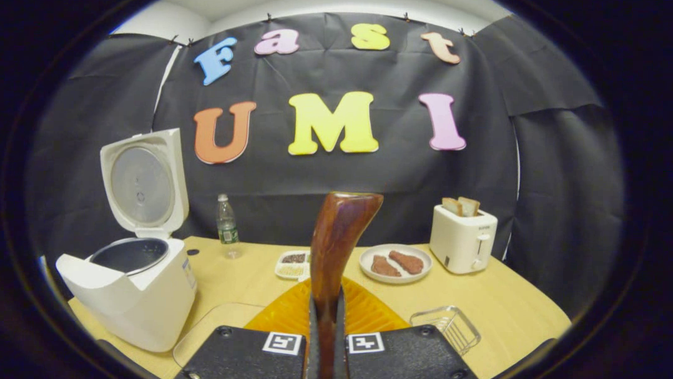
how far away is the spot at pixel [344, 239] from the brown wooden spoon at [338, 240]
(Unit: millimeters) 3
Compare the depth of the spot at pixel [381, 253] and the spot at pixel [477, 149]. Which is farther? spot at pixel [477, 149]
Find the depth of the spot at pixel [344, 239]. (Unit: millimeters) 83
